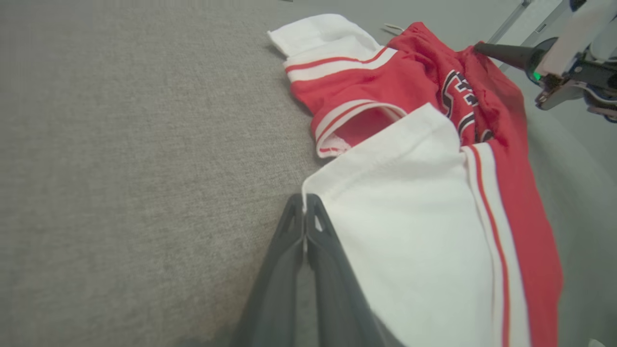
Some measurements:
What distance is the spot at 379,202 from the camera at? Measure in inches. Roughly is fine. Somewhere near 5 inches.
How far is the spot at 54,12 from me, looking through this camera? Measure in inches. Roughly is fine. 6 inches or so.
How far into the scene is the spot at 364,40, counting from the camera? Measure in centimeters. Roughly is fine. It's about 23 centimeters away.
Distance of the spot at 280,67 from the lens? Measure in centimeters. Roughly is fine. 18 centimeters.
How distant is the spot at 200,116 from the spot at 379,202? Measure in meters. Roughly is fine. My estimate is 0.10 meters.
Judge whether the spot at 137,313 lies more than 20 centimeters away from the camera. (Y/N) N
